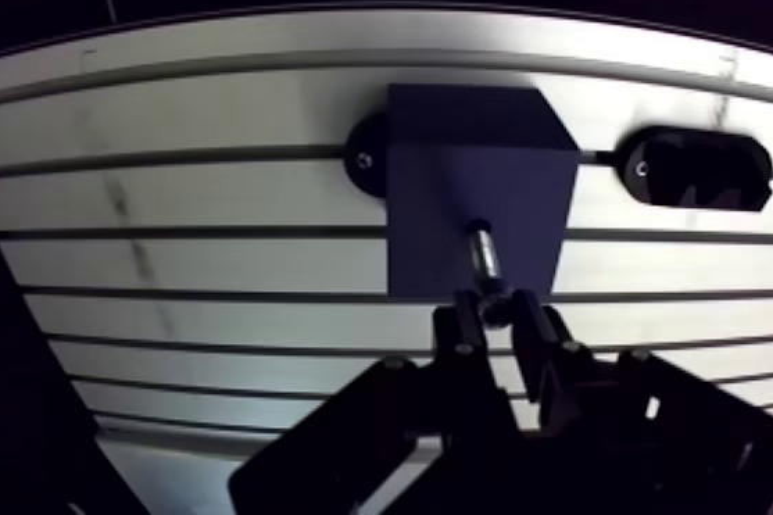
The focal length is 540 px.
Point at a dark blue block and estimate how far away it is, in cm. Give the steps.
Location: (473, 174)
Edge pixels: (384, 190), (571, 194)
Size in pixels = sqrt((571 - 384)**2 + (194 - 190)**2) = 187 px
Actual size ~ 7.4 cm
Depth = focal length * actual size / size in pixels = 540 * 7.4 / 187 = 21.4 cm
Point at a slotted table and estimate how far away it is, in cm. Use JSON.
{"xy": [161, 257], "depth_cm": 31.3}
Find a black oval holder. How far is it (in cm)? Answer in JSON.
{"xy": [697, 167], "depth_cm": 24.4}
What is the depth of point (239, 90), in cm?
24.8
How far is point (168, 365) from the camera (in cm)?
37.5
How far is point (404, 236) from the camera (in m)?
0.22
